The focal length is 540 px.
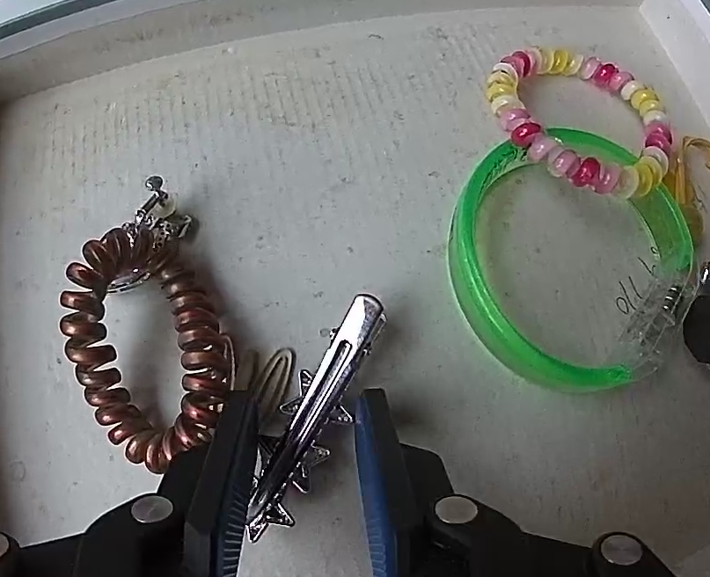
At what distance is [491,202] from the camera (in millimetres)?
155

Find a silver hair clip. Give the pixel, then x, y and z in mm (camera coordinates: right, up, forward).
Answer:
(330, 368), at (-6, -19, 126)

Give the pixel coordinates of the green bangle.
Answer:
(477,300)

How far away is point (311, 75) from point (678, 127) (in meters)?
0.137

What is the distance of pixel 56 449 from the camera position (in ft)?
0.417

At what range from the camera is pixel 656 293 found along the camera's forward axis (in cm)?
13.8

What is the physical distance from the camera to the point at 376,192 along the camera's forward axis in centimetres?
15.4

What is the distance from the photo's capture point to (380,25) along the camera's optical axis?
17.7cm

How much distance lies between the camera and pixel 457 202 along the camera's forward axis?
0.464 feet

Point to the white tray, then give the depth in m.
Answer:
(302, 105), 0.163 m

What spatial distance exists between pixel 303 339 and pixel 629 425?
96 millimetres

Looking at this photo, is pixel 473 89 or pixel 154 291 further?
pixel 473 89

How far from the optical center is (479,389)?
0.139m

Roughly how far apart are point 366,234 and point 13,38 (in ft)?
0.429

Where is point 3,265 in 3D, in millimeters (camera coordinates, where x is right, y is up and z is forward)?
(-107, 6, 142)

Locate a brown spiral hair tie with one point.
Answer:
(91, 353)

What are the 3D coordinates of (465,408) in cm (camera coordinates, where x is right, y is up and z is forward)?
(2.9, -3.1, 13.7)

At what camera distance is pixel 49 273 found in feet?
0.466

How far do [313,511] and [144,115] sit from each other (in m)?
0.130

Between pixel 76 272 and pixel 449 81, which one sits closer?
pixel 76 272

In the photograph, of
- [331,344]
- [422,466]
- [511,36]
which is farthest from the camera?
[511,36]
